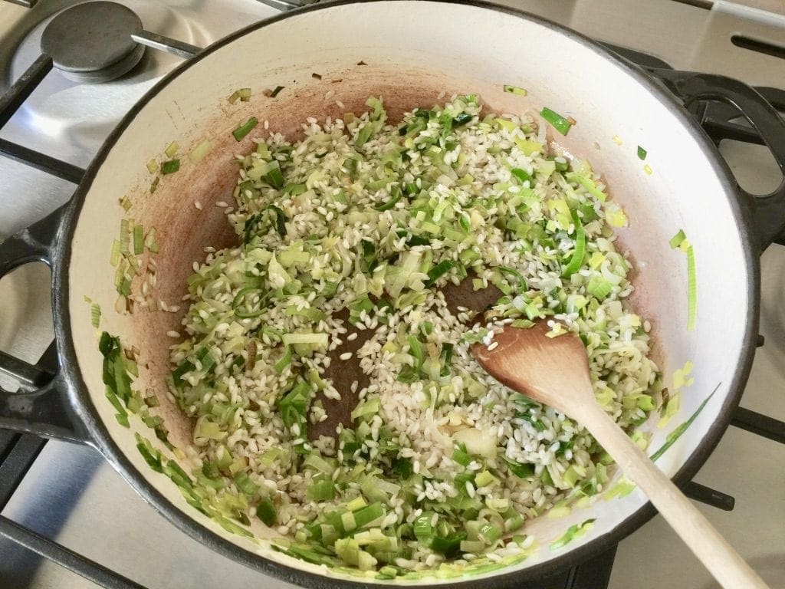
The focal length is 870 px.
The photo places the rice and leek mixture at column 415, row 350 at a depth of 0.392m.
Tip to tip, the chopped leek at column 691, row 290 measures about 0.036m.
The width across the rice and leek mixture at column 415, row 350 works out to 0.222m.
